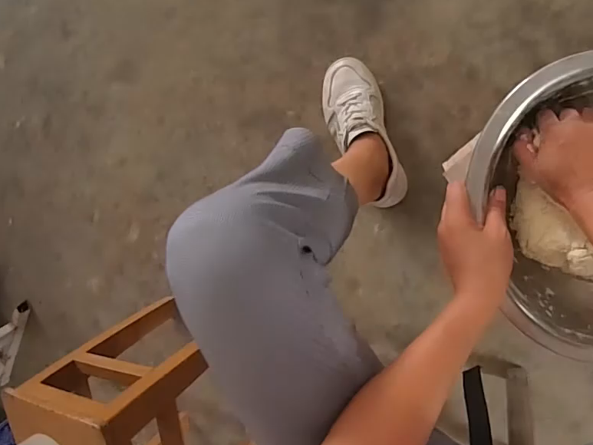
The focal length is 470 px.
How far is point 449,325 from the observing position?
0.385 m

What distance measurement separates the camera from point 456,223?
0.420 m

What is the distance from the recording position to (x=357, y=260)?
783 millimetres

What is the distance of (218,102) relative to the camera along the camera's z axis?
840mm

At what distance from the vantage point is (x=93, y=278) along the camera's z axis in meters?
1.023

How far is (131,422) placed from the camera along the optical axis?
52.7 cm

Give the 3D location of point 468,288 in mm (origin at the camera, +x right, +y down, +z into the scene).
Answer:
(153, 59, 399)

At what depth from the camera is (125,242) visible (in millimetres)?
972

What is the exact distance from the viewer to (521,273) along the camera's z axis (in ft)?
1.589

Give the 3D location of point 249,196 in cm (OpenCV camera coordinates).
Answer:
(-3.9, -2.1, 38.2)

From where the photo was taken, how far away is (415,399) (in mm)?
362
